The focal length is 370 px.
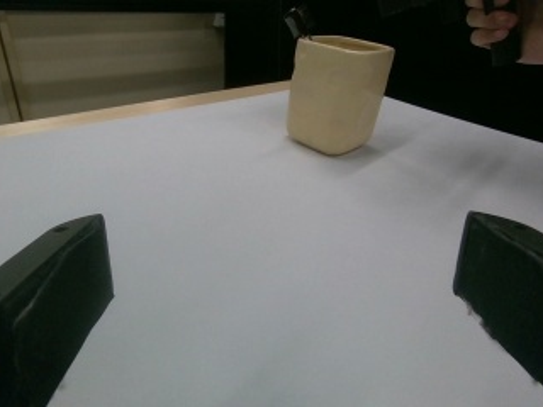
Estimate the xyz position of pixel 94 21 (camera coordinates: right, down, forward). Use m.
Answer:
(-0.658, -0.678, 1.310)

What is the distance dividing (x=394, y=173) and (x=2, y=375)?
0.376 meters

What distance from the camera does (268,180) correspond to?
34.3cm

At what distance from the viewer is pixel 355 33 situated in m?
1.057

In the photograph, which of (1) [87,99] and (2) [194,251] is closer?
(2) [194,251]

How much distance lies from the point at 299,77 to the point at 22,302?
0.363 meters

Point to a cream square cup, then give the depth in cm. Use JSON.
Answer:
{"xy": [340, 94], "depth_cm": 36.5}

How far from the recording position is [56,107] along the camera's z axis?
1.344 metres

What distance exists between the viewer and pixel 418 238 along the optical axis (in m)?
0.293

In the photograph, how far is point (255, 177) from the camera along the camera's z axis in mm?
344

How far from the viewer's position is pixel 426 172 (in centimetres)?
40.3

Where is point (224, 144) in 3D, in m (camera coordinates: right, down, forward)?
(-0.051, -0.064, 0.398)

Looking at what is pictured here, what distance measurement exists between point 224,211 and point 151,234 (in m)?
0.062

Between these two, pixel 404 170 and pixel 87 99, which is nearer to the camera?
pixel 404 170

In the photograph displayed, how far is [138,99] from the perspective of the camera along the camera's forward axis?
5.165 feet

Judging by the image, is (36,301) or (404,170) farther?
(404,170)

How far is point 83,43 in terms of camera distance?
1318 mm

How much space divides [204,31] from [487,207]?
1.623 meters
